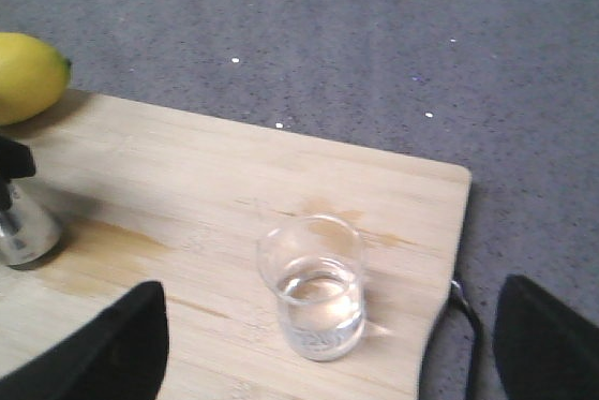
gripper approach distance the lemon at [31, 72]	27.5 centimetres
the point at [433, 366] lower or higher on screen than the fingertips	Lower
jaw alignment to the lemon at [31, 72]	Left: 21.1 centimetres, then up: 0.7 centimetres
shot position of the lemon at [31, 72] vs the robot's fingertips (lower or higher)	Higher
